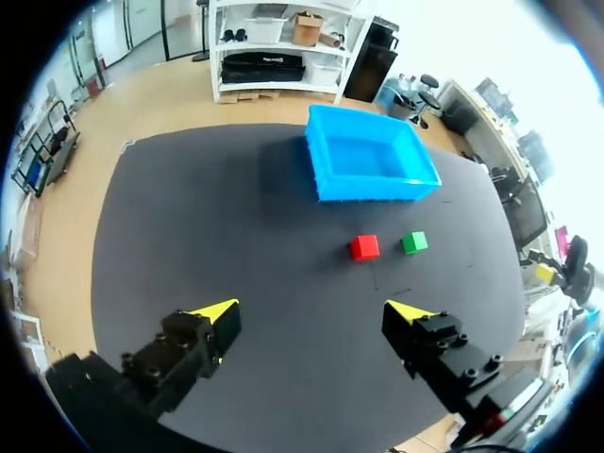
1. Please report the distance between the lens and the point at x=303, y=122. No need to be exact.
around 138 cm
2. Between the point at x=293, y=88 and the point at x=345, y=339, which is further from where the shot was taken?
the point at x=293, y=88
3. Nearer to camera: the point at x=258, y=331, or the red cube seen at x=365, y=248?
the point at x=258, y=331
